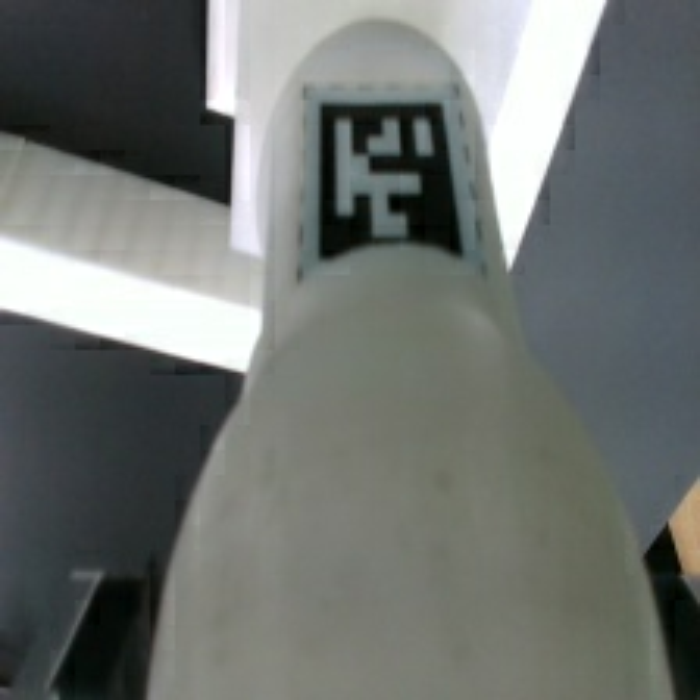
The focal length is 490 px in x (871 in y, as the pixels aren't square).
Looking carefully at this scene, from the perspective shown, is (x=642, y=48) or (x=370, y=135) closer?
(x=370, y=135)

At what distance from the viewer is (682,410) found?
0.252 m

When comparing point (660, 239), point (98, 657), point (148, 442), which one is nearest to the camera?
point (98, 657)

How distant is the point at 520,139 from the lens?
14.9cm

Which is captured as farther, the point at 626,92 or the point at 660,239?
the point at 660,239

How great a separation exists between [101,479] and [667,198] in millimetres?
279

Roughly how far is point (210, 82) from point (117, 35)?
0.110 ft

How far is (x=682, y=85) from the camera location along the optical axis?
178 millimetres

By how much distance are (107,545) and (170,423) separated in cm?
8.0

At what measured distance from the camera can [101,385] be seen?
235 mm

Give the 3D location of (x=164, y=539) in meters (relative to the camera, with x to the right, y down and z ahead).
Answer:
(-0.112, 0.064, 0.289)

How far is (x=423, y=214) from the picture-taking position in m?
0.089

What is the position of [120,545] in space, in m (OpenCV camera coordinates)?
(-0.138, 0.066, 0.291)

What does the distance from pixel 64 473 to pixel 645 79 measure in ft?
0.937

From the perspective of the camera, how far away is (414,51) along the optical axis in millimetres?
100

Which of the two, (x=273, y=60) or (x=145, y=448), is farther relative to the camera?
(x=145, y=448)

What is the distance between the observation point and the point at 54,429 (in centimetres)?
24.6

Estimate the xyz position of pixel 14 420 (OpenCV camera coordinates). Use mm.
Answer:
(-167, 21, 242)

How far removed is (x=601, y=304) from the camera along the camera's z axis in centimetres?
22.1

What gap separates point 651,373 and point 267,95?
21.4cm

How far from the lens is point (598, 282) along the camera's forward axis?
0.706 ft

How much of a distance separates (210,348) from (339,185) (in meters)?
0.109

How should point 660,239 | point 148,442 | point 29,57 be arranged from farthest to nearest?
point 148,442 → point 660,239 → point 29,57
